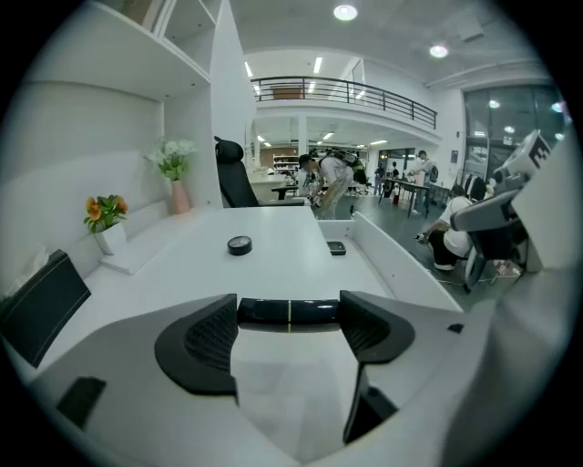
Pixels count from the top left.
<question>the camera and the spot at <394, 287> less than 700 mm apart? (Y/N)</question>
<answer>Y</answer>
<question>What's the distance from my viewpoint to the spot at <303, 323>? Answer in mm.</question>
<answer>Roughly 92 mm</answer>
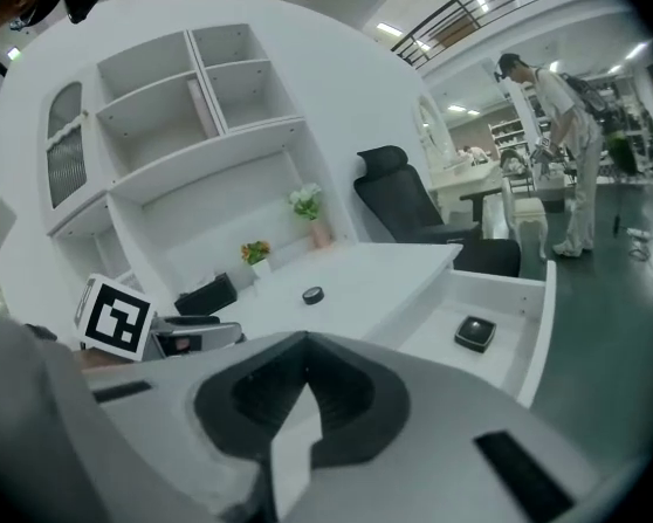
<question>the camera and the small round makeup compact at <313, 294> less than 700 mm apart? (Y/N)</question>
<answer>Y</answer>
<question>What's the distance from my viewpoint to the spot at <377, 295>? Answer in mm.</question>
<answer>Roughly 327 mm</answer>
